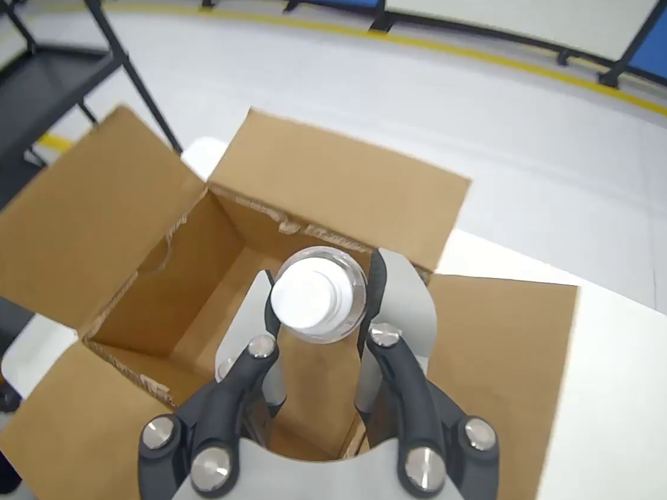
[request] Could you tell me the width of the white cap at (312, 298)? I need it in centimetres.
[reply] 2.7
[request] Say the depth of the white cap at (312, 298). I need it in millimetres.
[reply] 96
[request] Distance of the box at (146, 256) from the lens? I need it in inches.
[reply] 13.2
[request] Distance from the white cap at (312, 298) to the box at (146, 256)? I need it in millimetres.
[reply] 321
